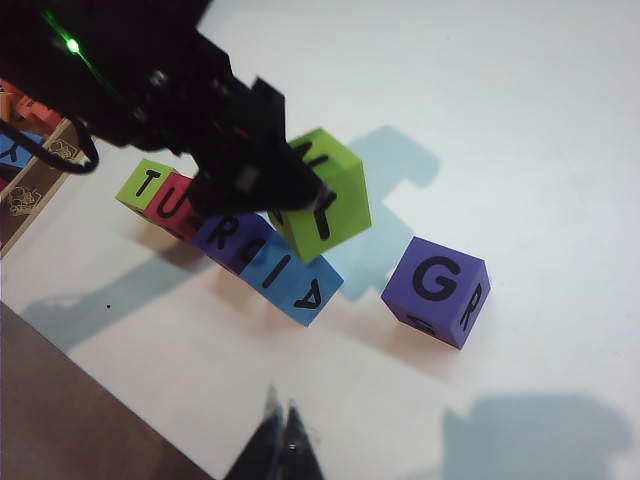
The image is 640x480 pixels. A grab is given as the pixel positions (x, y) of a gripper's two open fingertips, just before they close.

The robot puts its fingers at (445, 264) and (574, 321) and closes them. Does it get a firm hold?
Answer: No

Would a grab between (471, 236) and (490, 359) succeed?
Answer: No

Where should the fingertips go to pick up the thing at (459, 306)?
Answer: [[437, 239], [442, 359]]

